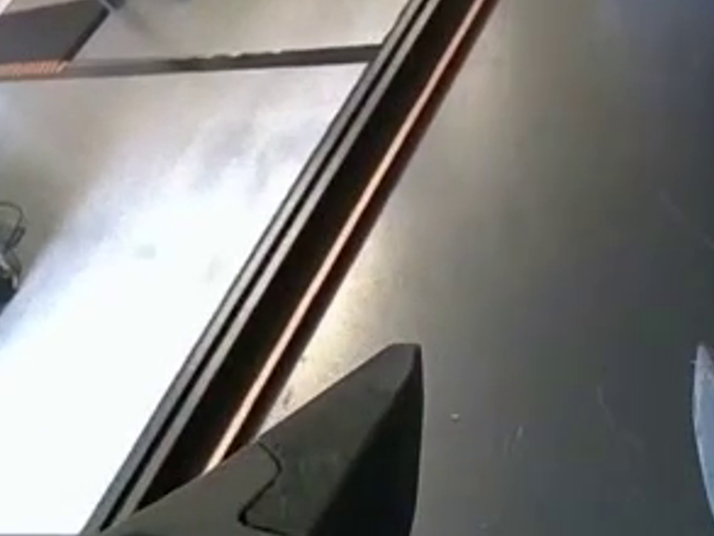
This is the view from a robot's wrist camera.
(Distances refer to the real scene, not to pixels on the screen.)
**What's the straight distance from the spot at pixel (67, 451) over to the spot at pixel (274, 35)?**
about 143.9 cm

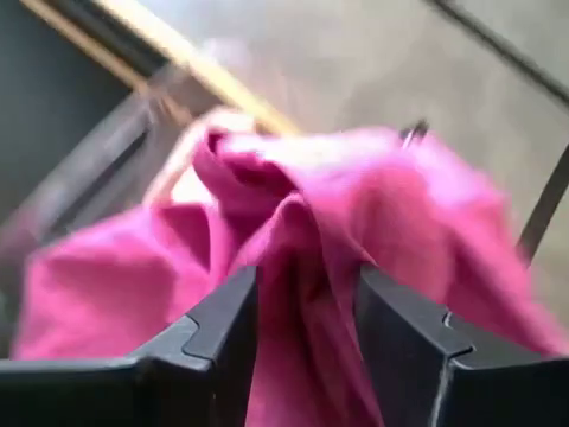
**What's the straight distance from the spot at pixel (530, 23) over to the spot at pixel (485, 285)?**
about 192.4 cm

